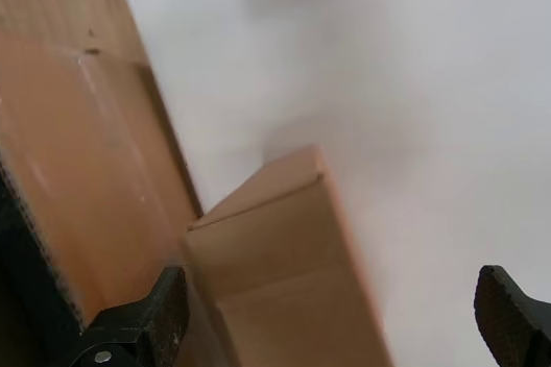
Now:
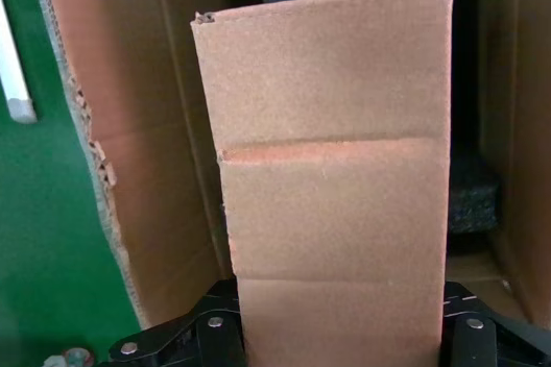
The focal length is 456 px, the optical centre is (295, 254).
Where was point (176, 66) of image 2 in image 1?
out of view
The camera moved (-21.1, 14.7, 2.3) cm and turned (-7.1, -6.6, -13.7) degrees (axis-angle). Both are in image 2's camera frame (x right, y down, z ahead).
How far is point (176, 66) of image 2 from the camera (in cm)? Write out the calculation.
In image 1: out of view, so can't triangulate
Depth by eye ≈ 42.1 cm
